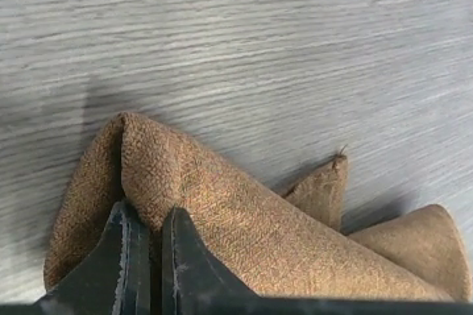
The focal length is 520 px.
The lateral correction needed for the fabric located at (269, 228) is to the right.
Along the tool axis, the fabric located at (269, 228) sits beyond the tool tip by 1.3 centimetres.
